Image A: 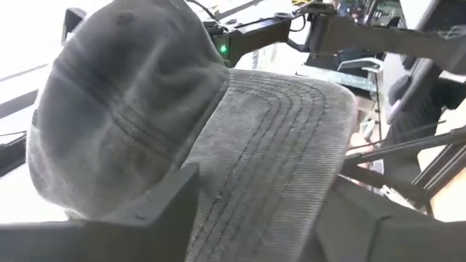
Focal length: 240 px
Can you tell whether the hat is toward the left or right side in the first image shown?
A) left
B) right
A) left
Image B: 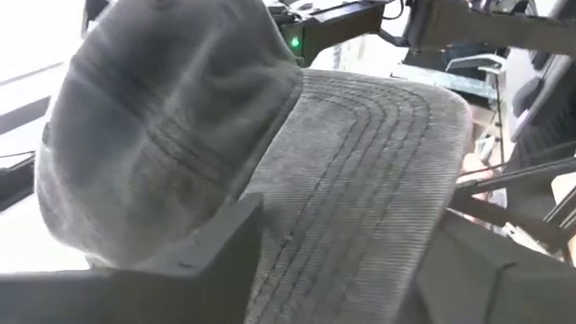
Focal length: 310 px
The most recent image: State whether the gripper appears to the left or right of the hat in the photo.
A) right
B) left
A) right
